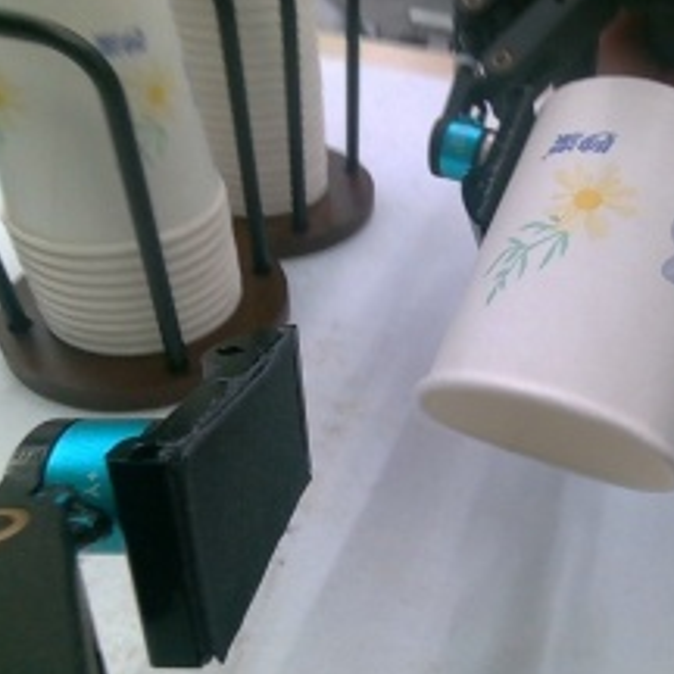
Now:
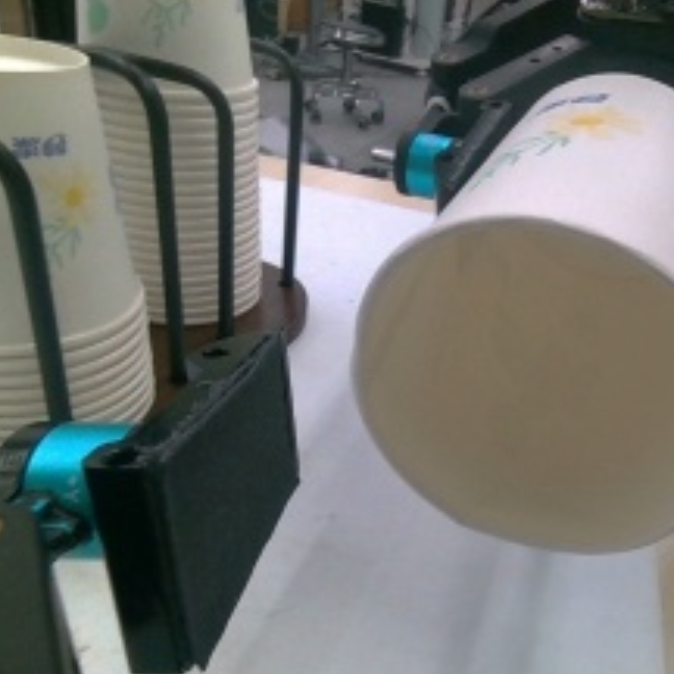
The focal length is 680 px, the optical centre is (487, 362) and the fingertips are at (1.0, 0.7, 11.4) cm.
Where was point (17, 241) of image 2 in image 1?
[113, 143]
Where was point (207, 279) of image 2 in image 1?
[280, 169]
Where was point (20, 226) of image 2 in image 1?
[114, 127]
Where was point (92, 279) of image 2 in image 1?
[178, 176]
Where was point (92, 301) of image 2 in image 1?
[180, 198]
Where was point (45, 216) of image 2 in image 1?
[134, 114]
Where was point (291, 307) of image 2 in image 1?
[358, 195]
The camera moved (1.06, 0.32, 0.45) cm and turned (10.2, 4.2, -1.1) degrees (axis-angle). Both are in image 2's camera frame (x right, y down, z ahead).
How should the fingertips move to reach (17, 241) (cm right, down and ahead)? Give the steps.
Same point in image 1: (113, 143)
Lens distortion: small
Without the rotation = (113, 143) rotated by (-10.2, -4.2, 1.1) degrees = (66, 257)
Shift in x = 66 - 17 = 49 px
Pixels from centre = 66 - 487 = -421 px
Depth = (focal length × move right - pixels from centre × move ahead) / shift = (680 × 1.06 - (-421) × 0.45) / 49 = (720.8 - (-189.45)) / 49 = 910.25 / 49 = 18.6 cm
Right of the camera = (x - centre x) × depth / focal length = (17 - 487) × 18.6 / 680 = -12.9 cm
Down from the camera = (y - centre y) × depth / focal length = (241 - 362) × 18.6 / 680 = -3.3 cm
From the fingertips = (right, down, depth) - fingertips = (-12.9, -3.3, 18.6) - (1.0, 0.7, 11.4) = (-13.9, -4.0, 7.2) cm
Would the fingertips close on that exact spot? no
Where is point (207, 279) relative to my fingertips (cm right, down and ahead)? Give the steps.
Same point in image 1: (280, 169)
Lens distortion: small
Without the rotation = (280, 169) rotated by (-10.2, -4.2, 1.1) degrees = (235, 287)
Shift in x = 235 - 207 = 28 px
Pixels from centre = 235 - 487 = -252 px
Depth = (focal length × move right - pixels from centre × move ahead) / shift = (680 × 1.06 - (-252) × 0.45) / 28 = (720.8 - (-113.4)) / 28 = 834.2 / 28 = 29.8 cm
Right of the camera = (x - centre x) × depth / focal length = (207 - 487) × 29.8 / 680 = -12.3 cm
Down from the camera = (y - centre y) × depth / focal length = (279 - 362) × 29.8 / 680 = -3.6 cm
From the fingertips = (right, down, depth) - fingertips = (-12.3, -3.6, 29.8) - (1.0, 0.7, 11.4) = (-13.3, -4.3, 18.4) cm
Would the fingertips close on that exact spot? no
